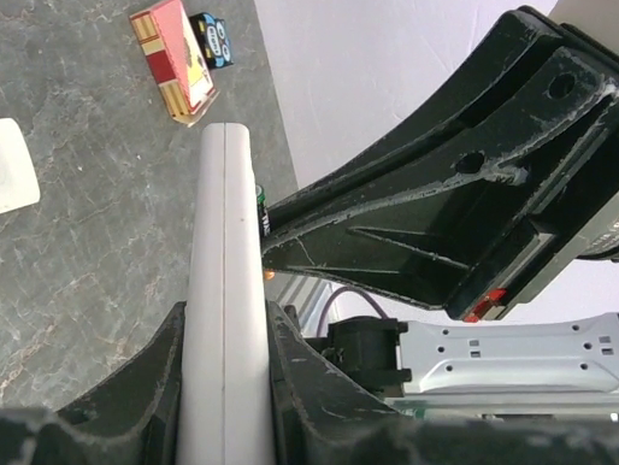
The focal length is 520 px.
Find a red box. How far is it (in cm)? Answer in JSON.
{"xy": [174, 58], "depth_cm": 43.9}
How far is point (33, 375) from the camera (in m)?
0.29
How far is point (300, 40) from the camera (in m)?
0.74
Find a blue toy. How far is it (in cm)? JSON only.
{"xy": [212, 37], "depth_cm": 52.2}
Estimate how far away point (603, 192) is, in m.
0.16
